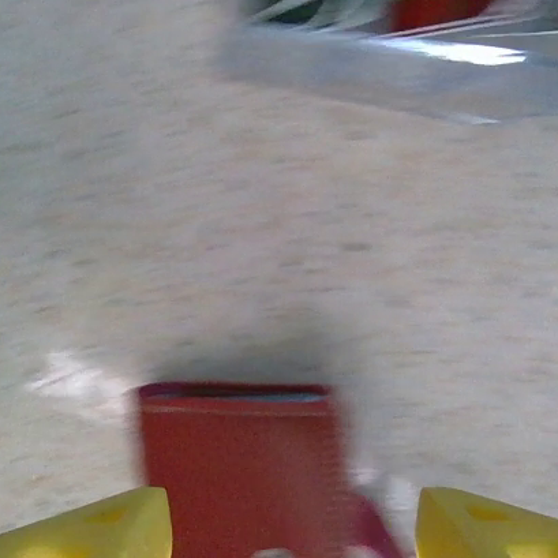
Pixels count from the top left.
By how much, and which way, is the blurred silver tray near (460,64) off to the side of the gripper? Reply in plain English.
Probably 5.4 centimeters right.

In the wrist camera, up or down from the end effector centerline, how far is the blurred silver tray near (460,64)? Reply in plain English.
It's 6.9 centimeters up.

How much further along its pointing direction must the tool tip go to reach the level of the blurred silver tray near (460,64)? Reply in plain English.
12.0 centimeters in the pointing direction.

